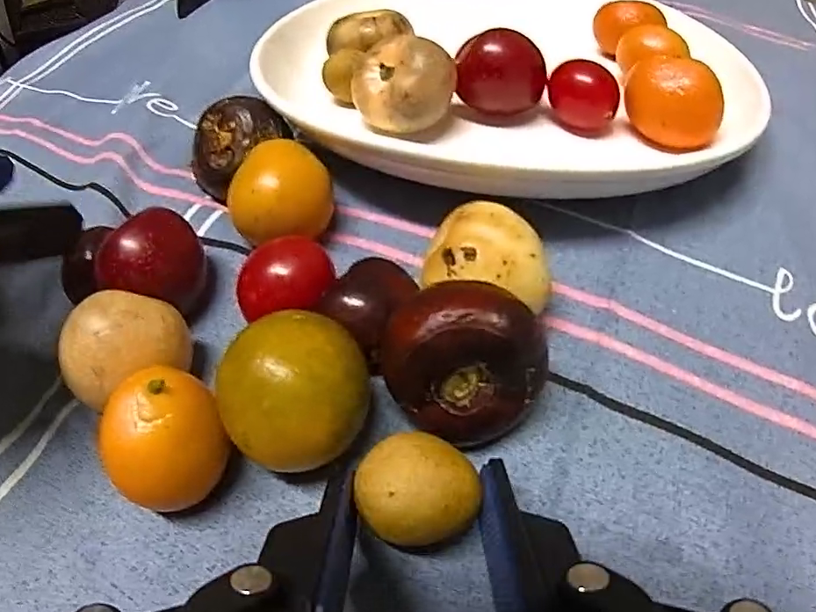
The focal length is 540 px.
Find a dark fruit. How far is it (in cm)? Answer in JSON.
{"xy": [465, 363], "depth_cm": 12.3}
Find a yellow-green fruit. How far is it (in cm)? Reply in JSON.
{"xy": [416, 490], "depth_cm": 10.8}
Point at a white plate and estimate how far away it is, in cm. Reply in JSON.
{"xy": [440, 2], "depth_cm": 30.1}
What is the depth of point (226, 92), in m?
0.275
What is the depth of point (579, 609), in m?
0.071
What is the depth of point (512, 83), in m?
0.201
